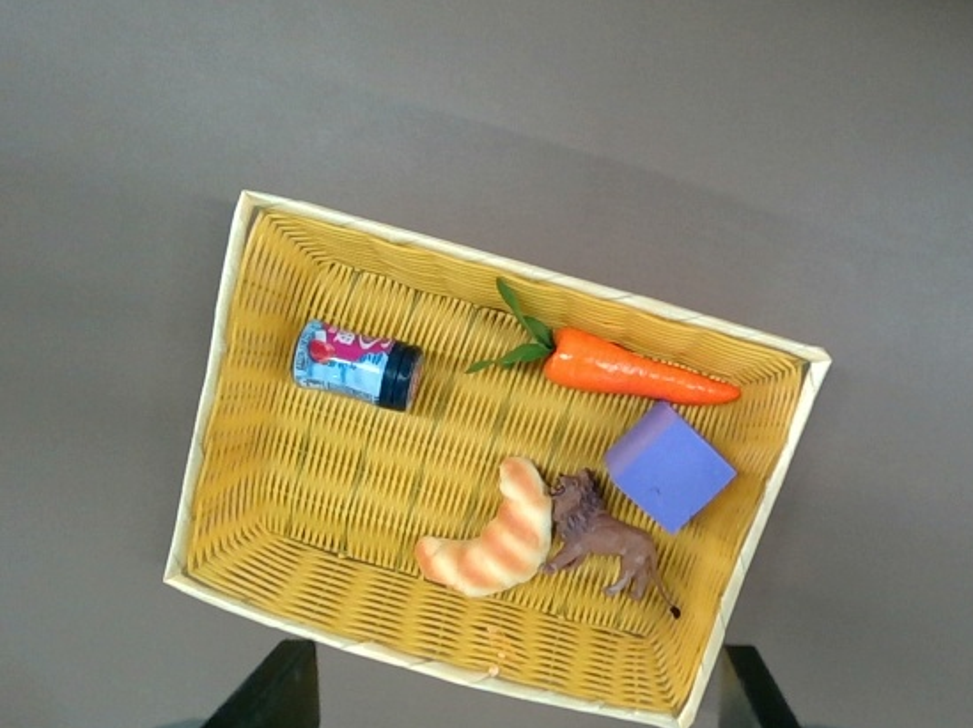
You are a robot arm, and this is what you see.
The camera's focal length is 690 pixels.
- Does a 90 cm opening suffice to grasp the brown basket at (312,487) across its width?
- Yes.
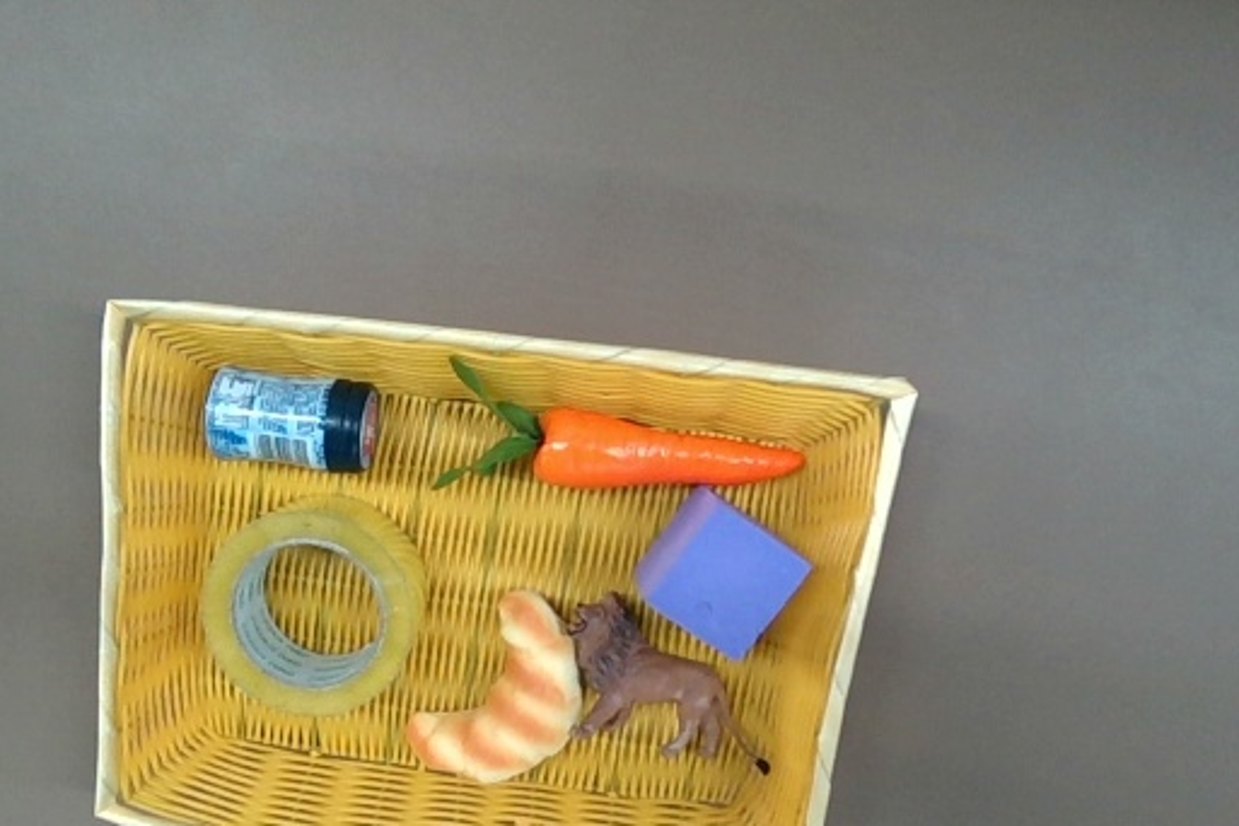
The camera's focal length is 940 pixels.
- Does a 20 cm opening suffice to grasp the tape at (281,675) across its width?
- Yes.
